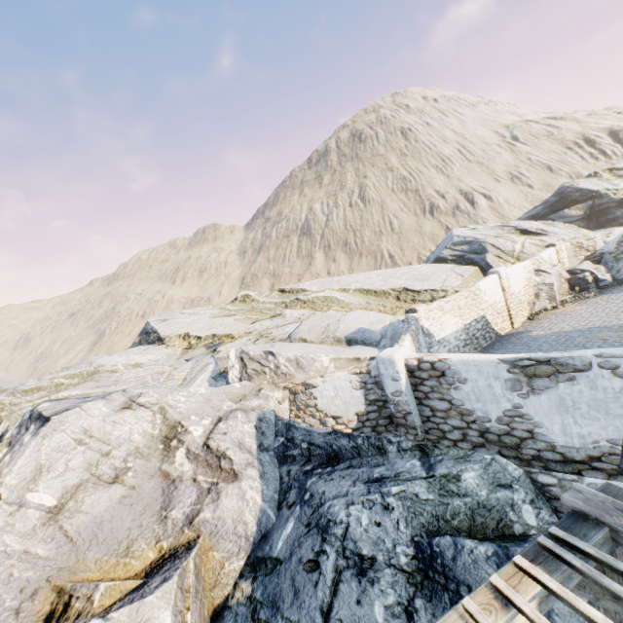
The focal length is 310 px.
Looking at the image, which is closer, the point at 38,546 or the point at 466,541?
the point at 466,541

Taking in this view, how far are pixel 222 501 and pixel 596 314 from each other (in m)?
17.7

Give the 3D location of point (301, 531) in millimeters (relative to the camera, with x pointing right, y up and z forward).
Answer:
(-173, -3705, 5258)

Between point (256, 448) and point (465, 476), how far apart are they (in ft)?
14.0

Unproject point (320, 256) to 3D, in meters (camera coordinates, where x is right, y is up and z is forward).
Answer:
(1.78, 10.59, 59.97)

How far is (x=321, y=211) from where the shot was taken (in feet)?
227

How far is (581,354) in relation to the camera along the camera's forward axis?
5.43 metres

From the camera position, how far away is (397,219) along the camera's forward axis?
182 feet

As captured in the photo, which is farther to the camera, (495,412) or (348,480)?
(495,412)

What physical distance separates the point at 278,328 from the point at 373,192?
5501 cm

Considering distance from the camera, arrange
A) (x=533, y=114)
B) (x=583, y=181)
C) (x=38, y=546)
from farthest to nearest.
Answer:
(x=533, y=114), (x=583, y=181), (x=38, y=546)

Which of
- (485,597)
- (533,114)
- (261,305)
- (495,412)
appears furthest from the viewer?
(533,114)

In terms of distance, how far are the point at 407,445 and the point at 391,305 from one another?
12419 mm

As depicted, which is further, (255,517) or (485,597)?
(255,517)

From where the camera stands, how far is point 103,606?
4441mm

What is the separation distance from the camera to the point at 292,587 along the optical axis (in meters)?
4.63

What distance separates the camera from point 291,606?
444 cm

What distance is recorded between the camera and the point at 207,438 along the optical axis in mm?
6875

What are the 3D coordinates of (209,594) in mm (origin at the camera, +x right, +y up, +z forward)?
(-1638, -4553, 5016)

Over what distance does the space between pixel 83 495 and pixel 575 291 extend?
23243 mm

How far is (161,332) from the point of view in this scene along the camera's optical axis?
16.7m

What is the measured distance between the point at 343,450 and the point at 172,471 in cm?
357

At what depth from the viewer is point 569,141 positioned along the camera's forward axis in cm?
5338
